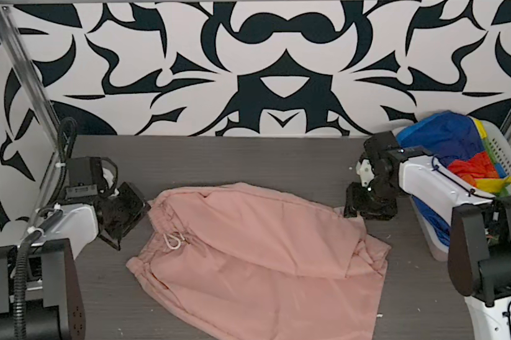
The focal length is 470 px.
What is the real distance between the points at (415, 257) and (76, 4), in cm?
90.4
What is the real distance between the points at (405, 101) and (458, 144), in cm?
18.3
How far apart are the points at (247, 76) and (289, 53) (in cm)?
11.6
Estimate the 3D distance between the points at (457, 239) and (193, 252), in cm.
54.6
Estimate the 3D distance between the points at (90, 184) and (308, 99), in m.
0.605
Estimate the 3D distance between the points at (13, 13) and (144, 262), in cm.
60.3
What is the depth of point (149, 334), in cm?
91.1
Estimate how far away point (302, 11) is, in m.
1.022
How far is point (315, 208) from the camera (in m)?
1.053
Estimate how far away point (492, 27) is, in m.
1.051
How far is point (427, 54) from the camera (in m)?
1.113
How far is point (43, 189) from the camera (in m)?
1.206
